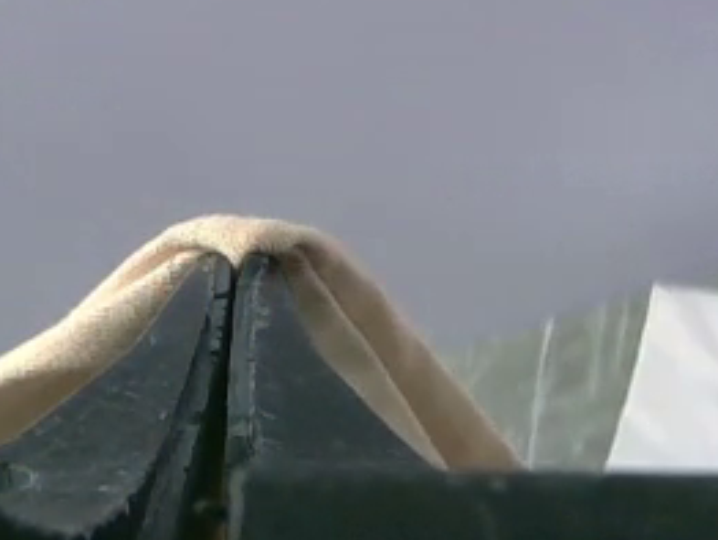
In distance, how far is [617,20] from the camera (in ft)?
2.417

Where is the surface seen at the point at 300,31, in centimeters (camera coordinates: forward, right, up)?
(74.0, -4.1, 16.7)

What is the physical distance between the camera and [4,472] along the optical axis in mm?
77

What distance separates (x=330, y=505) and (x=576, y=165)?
81.0cm

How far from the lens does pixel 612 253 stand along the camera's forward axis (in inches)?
34.76

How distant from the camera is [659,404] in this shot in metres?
0.795

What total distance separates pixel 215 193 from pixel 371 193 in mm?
122

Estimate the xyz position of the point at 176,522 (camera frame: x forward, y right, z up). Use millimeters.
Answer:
(41, -7, -9)

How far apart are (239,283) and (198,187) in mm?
714

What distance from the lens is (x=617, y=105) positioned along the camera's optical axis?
0.784 meters

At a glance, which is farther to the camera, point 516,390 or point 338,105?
point 516,390

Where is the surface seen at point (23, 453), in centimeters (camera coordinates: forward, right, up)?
(8.2, -2.6, -1.4)

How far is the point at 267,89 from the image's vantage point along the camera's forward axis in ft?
2.533

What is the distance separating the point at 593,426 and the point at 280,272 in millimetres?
729

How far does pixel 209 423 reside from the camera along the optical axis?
0.311 feet

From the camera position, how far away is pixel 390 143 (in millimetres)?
807

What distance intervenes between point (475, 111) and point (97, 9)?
28.1cm

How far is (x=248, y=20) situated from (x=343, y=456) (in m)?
0.681

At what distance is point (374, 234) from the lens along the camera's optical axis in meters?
0.868

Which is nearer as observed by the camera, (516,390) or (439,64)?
(439,64)

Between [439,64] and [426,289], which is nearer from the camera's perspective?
[439,64]
